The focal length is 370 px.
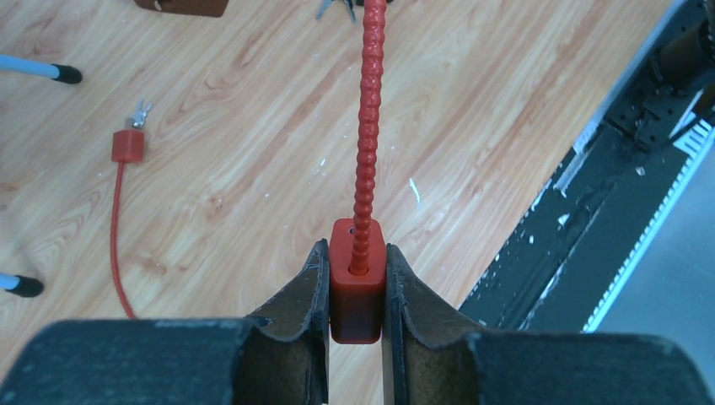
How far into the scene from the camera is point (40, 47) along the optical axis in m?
0.412

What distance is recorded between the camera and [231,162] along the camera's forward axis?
1.311 feet

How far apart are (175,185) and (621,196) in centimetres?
49.4

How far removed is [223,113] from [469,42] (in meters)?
0.296

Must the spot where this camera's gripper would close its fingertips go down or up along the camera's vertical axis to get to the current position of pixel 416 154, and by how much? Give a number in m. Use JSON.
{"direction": "up", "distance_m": 0.074}

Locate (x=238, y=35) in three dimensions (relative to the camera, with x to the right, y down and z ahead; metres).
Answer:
(-0.146, -0.198, 0.421)

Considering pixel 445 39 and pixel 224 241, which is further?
pixel 445 39

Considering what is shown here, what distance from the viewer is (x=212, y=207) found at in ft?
1.286

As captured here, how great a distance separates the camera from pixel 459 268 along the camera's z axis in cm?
39.0

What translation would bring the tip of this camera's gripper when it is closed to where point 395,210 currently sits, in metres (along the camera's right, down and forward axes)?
(0.036, -0.012, 0.248)

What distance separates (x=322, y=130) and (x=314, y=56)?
90 mm

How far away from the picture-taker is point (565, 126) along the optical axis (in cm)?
41.7

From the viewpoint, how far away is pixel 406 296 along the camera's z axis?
89mm

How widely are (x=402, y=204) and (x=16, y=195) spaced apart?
1.364 feet

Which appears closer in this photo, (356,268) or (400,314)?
(400,314)

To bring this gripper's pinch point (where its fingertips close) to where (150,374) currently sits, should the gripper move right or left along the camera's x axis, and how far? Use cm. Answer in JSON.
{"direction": "left", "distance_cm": 1.7}

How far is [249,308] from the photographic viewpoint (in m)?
0.378

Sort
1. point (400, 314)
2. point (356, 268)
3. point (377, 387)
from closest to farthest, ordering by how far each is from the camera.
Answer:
1. point (400, 314)
2. point (356, 268)
3. point (377, 387)

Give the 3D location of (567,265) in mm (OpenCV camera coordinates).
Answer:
(219, 64, 392)

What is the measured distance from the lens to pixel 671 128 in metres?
0.412

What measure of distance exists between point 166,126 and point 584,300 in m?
0.494

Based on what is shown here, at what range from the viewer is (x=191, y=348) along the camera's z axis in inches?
1.29

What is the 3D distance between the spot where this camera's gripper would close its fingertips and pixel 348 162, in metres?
0.263

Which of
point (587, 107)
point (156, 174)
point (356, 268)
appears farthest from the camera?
point (587, 107)

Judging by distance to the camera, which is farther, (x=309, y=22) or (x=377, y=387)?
(x=309, y=22)

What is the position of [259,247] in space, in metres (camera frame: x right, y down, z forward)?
(-0.111, 0.044, 0.387)

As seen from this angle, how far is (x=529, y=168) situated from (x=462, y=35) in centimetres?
17.4
